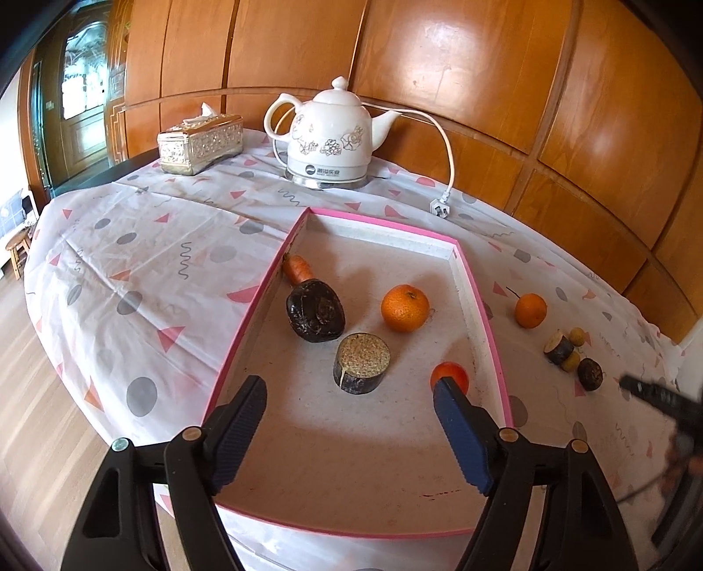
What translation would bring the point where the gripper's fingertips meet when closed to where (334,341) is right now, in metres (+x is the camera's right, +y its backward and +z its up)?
(-0.011, -0.075, 0.007)

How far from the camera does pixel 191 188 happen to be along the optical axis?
0.373 meters

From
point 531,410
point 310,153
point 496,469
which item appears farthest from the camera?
point 310,153

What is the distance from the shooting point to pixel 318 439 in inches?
5.98

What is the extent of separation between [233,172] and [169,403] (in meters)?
0.430

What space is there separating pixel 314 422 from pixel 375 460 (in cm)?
4.6

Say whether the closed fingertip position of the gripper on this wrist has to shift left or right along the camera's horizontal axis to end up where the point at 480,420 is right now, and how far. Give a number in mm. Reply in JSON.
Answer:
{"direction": "right", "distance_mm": 44}

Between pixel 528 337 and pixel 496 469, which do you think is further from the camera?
pixel 528 337

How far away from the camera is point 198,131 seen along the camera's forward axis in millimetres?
376

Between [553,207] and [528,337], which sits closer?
[528,337]

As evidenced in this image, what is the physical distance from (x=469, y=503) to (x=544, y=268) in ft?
1.242

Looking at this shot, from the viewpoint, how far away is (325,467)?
0.140 meters

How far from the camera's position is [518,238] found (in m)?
0.418

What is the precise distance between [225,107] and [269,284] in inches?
26.78

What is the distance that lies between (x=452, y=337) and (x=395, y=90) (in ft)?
1.549

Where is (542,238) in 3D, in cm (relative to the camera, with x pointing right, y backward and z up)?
(38.9, -43.0, 13.4)

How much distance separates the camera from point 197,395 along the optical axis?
0.513ft

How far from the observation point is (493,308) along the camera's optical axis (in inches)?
10.93

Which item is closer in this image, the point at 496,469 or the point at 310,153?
the point at 496,469

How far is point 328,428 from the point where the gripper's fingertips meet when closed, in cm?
5.3

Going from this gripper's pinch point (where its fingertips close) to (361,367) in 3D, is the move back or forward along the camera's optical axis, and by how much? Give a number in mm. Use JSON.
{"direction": "forward", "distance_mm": 34}

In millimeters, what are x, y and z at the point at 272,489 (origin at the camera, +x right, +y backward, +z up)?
(-44, -124, -106)

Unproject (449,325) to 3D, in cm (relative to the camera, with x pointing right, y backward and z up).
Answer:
(9.4, -24.0, -1.9)

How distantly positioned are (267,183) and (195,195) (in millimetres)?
124

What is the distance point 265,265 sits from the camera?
0.262 m

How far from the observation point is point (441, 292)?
10.65 inches

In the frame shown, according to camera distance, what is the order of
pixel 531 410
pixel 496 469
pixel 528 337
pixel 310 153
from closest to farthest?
pixel 496 469, pixel 531 410, pixel 528 337, pixel 310 153
